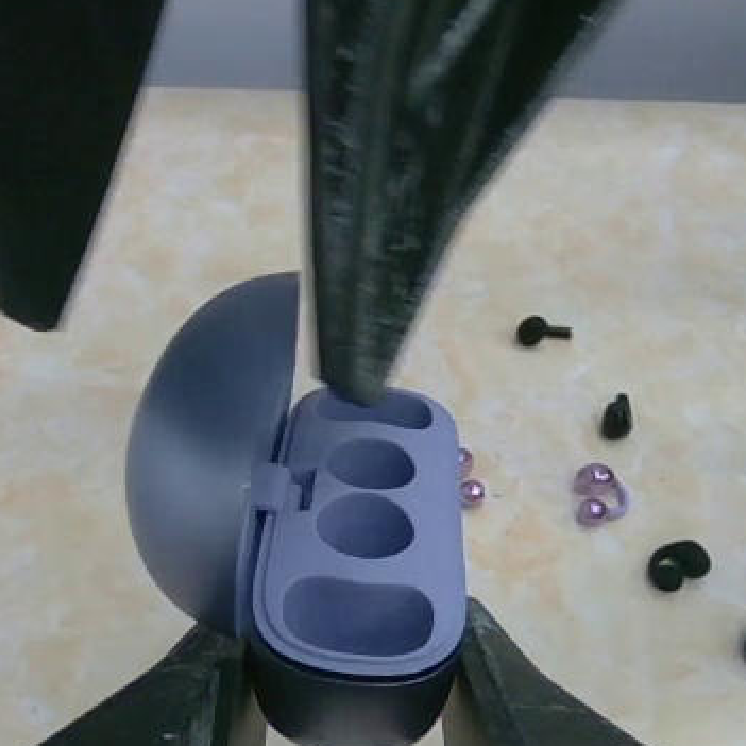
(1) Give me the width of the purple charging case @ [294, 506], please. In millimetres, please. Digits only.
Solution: 57
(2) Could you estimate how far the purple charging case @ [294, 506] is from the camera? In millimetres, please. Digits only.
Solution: 122
